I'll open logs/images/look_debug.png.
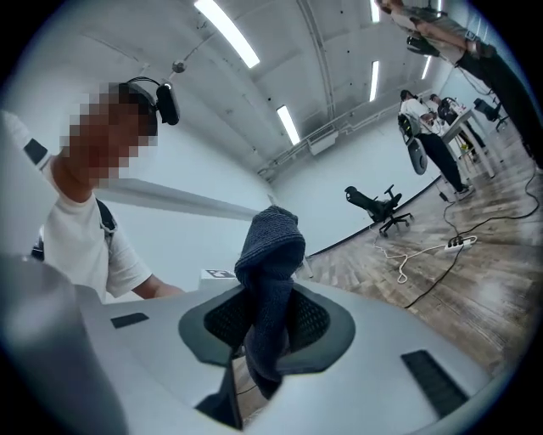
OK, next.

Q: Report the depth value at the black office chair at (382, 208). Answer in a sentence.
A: It's about 5.5 feet away.
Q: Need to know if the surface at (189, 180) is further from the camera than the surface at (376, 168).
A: No.
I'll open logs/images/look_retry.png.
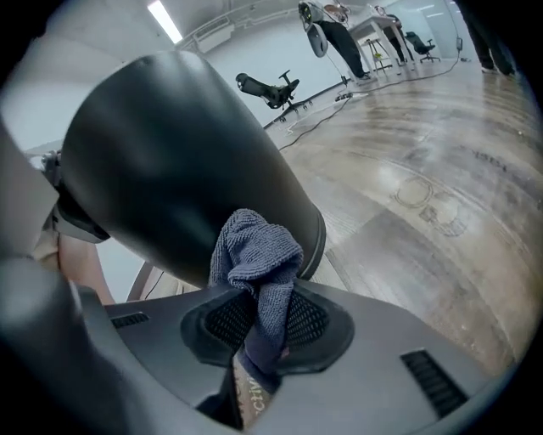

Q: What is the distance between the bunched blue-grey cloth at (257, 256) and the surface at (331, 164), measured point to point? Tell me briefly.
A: ~0.9 feet
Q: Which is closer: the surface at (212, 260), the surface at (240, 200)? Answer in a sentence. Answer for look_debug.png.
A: The surface at (212, 260) is closest.
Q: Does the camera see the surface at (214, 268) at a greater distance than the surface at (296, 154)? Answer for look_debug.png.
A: No.
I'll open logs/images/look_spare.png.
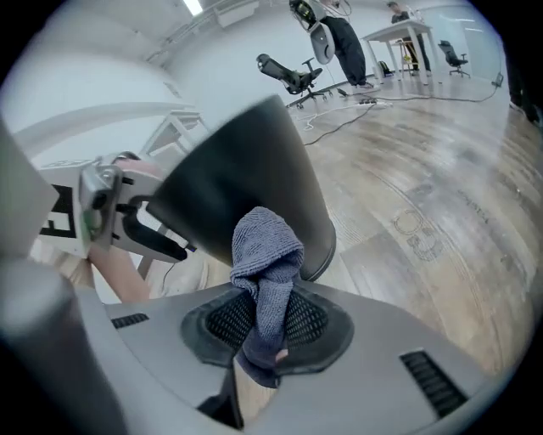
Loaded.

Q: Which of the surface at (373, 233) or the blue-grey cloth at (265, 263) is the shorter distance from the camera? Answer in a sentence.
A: Pretty sure it's the blue-grey cloth at (265, 263).
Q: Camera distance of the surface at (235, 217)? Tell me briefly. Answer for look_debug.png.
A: Close to 6.7 feet.
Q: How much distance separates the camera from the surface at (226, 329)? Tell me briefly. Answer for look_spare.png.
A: Depth: 0.2 feet.
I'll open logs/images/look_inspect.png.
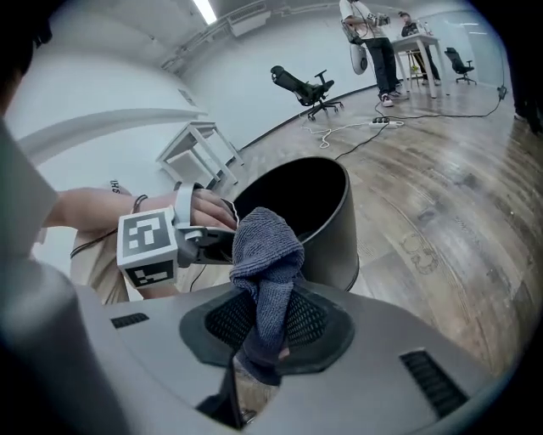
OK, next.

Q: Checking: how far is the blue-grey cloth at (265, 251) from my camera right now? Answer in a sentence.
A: The camera is 0.3 feet from the blue-grey cloth at (265, 251).
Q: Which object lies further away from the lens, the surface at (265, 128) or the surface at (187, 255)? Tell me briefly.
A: Probably the surface at (265, 128).
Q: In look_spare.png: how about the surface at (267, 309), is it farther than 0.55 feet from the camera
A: No.
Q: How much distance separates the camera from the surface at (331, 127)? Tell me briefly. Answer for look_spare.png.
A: Roughly 2.0 feet from the viewpoint.
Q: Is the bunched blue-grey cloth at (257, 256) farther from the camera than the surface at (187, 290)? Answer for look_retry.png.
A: No.
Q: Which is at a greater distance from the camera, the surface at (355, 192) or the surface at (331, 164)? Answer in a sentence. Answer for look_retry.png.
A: It would be the surface at (331, 164).
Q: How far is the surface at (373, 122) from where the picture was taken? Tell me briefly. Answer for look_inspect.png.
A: Roughly 2.1 feet.
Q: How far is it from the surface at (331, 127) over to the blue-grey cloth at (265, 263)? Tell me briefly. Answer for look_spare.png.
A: 2.8 feet
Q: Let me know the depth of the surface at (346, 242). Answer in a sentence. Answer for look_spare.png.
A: I'd estimate 0.7 feet.
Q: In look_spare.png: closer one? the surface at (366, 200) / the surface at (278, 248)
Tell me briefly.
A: The surface at (278, 248).
